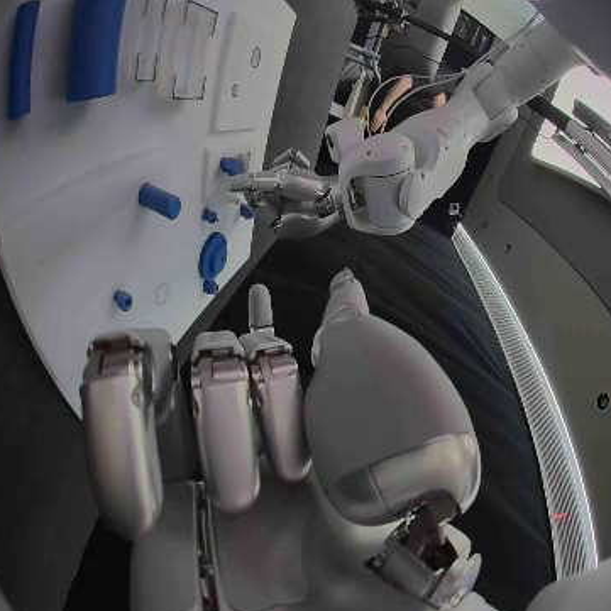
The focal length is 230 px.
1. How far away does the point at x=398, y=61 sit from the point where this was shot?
1149 mm
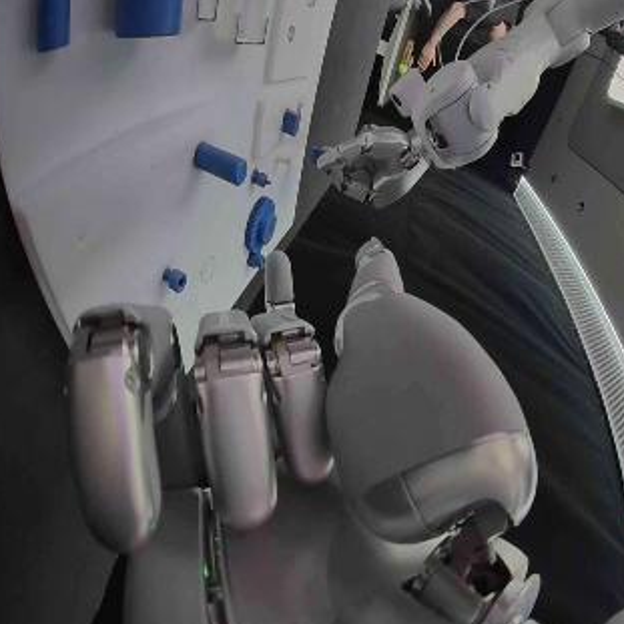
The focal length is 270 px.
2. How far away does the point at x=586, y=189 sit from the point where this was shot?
1346 mm
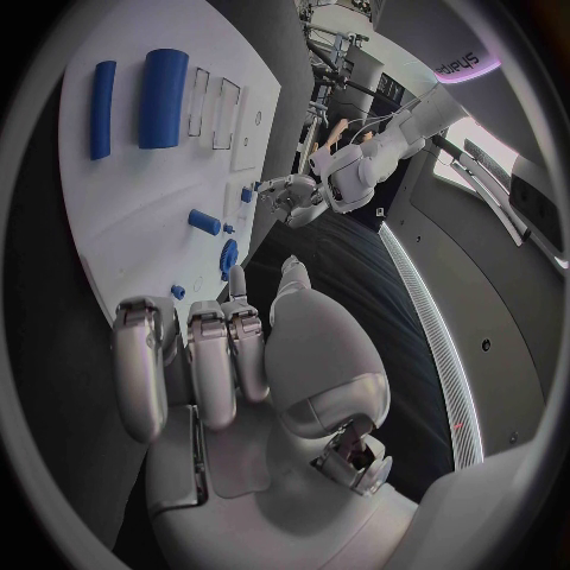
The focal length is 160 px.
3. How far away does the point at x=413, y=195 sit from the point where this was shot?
1990 mm
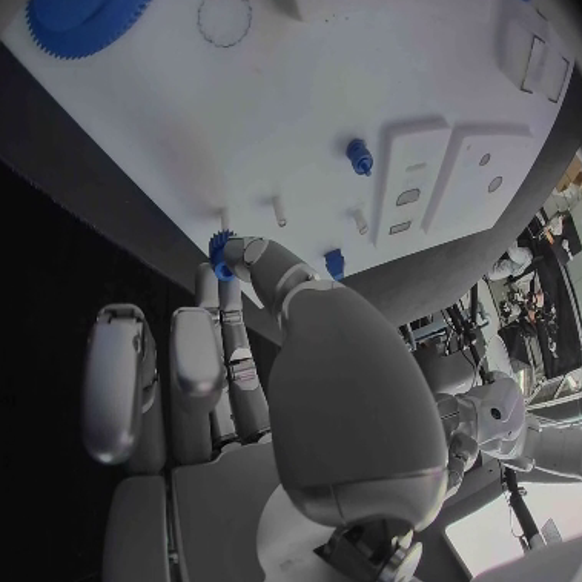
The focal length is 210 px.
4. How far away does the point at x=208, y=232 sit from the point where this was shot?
149 mm
